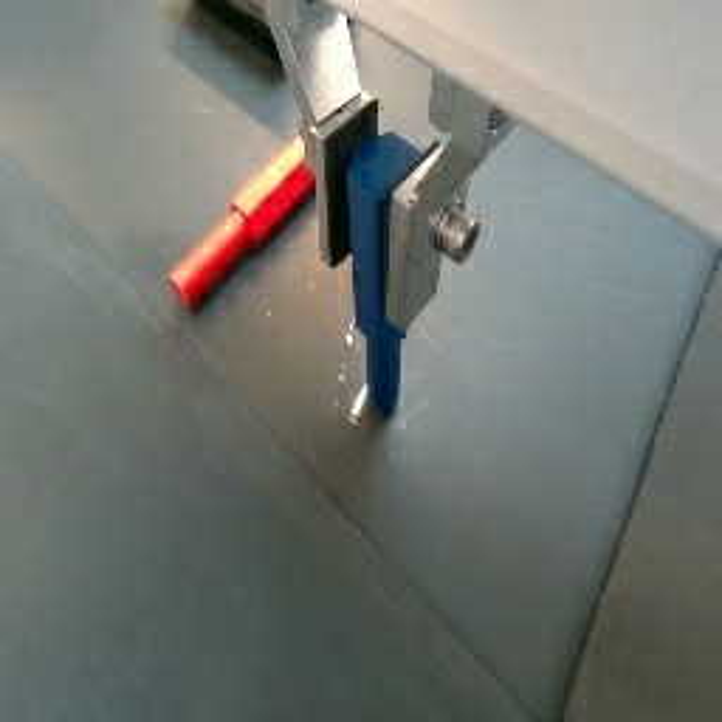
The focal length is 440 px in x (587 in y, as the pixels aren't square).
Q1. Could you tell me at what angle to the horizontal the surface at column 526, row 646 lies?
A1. 0°

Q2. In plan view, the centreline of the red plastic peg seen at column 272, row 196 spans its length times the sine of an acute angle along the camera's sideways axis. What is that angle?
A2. 38°

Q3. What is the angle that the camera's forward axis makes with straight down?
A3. 30°

